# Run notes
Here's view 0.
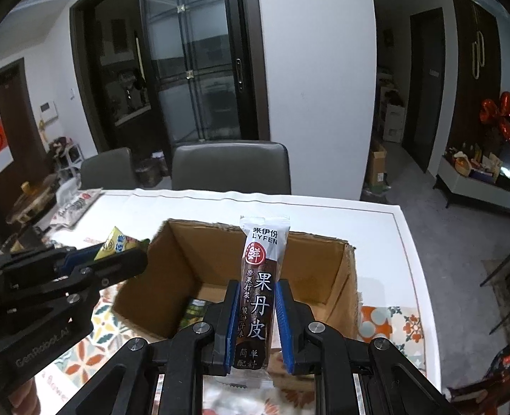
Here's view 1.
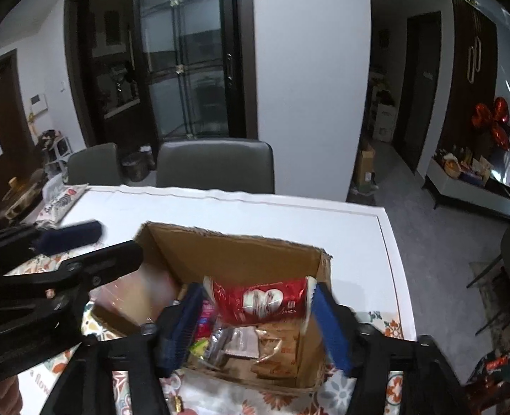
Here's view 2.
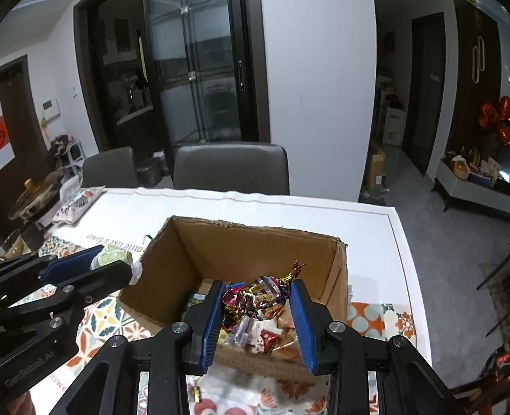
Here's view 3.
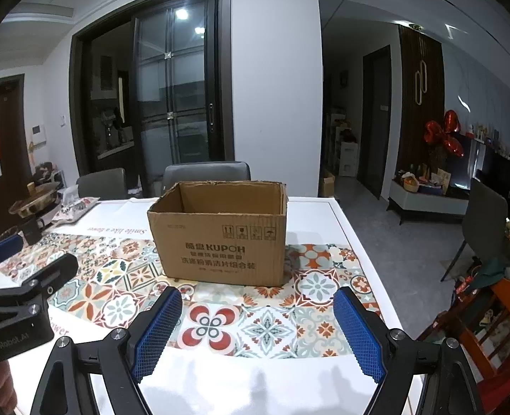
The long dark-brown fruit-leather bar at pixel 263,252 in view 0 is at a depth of 12.1 centimeters.
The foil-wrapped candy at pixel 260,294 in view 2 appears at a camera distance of 10.7 centimeters.
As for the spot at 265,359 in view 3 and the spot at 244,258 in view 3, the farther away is the spot at 244,258 in view 3.
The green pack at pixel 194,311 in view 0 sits 29.4 centimeters from the camera.
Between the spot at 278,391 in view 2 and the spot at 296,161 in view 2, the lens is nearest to the spot at 278,391 in view 2.
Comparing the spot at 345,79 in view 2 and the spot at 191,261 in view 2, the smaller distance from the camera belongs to the spot at 191,261 in view 2.
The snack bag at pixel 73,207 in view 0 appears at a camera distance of 56.6 centimeters.
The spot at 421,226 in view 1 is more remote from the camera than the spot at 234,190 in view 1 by 83.5 centimeters.
